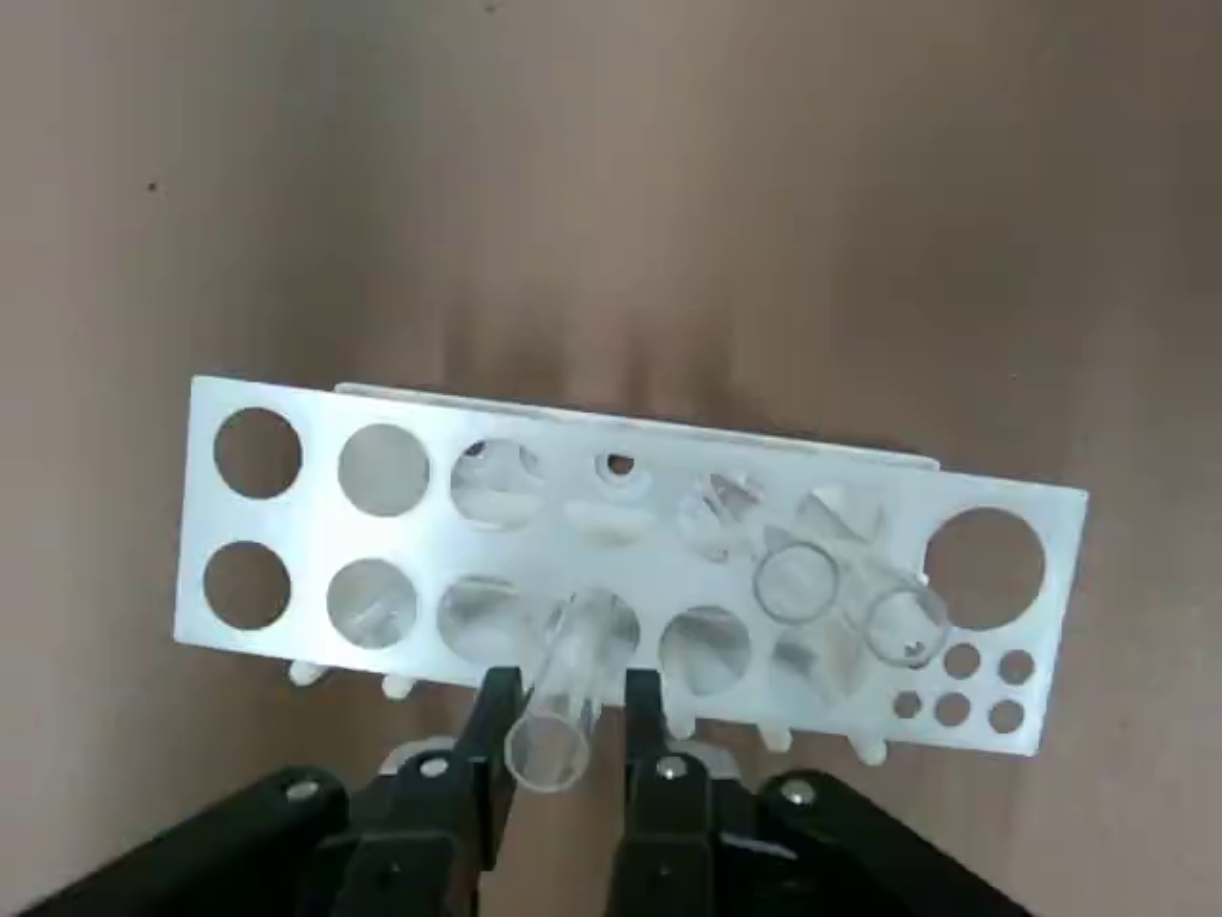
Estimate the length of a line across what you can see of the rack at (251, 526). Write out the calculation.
True size ≈ 22.0 cm
Opposite edges: (184, 514), (1060, 630)
Size in the image = √((1060 - 184)² + (630 - 514)²) = 884 px
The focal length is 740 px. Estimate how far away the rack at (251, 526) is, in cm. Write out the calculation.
Distance from the camera = focal length × true size / size in the image = 740 × 22.0 / 884 = 18.4 cm
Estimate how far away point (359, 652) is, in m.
0.186
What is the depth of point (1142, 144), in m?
0.259
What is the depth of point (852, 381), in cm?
27.1
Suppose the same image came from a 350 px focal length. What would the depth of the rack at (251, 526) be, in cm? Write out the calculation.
Distance from the camera = focal length × true size / size in the image = 350 × 22.0 / 884 = 8.7 cm
